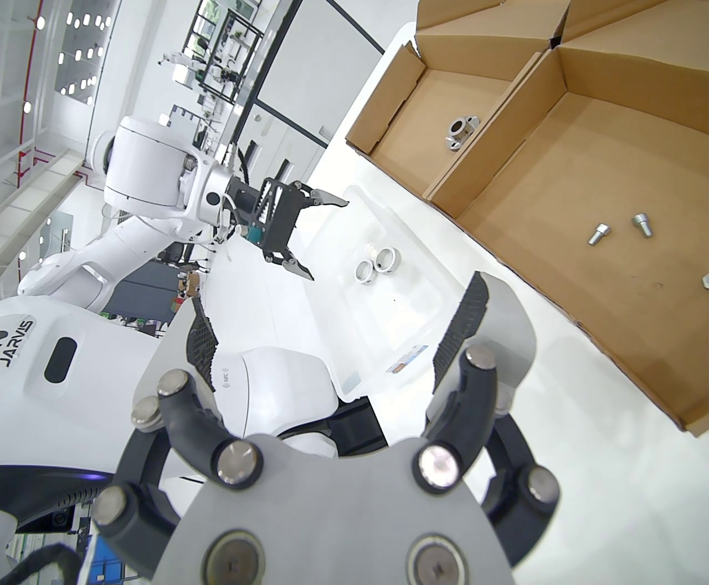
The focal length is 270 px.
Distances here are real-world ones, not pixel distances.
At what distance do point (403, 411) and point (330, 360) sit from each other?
12.9 centimetres

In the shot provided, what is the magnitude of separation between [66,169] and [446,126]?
25.169 feet

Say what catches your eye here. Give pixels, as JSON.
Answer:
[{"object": "rings", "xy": [378, 262]}]

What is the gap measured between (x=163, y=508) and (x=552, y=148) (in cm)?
44.1

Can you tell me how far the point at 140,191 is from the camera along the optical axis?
0.947 ft

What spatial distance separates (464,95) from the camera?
1.399 ft

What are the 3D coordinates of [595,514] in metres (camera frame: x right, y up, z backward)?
(0.224, -0.200, -0.195)

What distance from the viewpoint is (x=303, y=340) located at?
2043mm

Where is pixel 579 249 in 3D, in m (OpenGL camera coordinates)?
(0.250, 0.034, -0.255)

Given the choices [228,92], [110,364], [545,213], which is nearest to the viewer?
[545,213]

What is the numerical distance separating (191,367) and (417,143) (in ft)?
1.744

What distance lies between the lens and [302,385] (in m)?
0.510

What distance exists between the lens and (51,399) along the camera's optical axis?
303mm

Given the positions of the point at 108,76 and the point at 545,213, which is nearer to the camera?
the point at 545,213

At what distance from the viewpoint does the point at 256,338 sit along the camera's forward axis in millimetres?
2777

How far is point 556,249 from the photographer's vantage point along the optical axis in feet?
0.892

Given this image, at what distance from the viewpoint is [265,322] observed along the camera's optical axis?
270.6cm

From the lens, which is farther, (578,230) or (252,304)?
(252,304)
